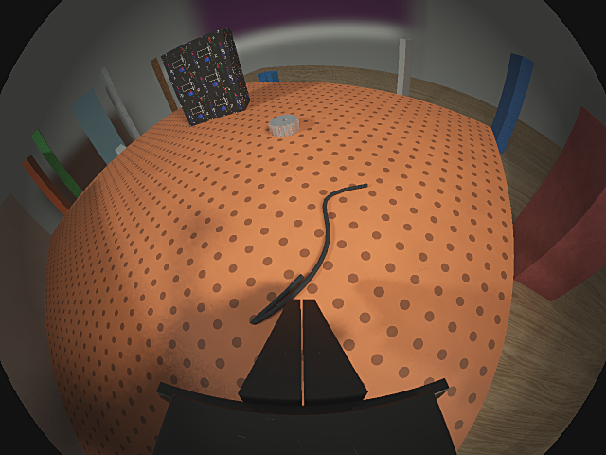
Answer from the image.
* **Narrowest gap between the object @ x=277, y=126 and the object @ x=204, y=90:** 142 millimetres
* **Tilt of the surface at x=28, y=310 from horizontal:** 90 deg
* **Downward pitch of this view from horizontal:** 53 deg
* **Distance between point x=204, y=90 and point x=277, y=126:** 227 millimetres
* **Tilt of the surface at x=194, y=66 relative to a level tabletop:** 90 deg
